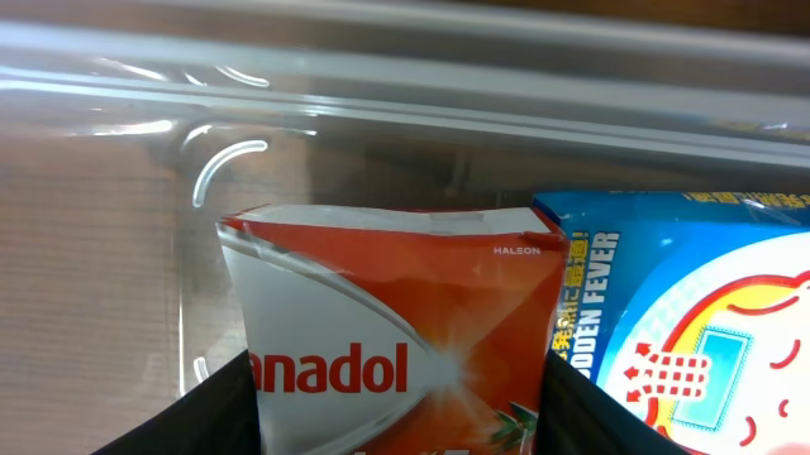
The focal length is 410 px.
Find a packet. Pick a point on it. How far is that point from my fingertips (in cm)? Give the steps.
Where the fingertips would meet: at (400, 376), depth ≈ 9.5 cm
Packet: at (398, 298), depth ≈ 7.3 cm
Forward = object depth - fingertip depth = 7.3 - 9.5 = -2.2 cm
Right of the fingertips ≈ 0.0 cm
Down from the fingertips ≈ -2.2 cm
Total distance = sqrt(forward^2 + right^2 + down^2) = sqrt((-2.2)^2 + 0.0^2 + (-2.2)^2) = 3.1 cm
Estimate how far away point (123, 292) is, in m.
0.139
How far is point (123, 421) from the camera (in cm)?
15.0
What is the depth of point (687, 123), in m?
0.124
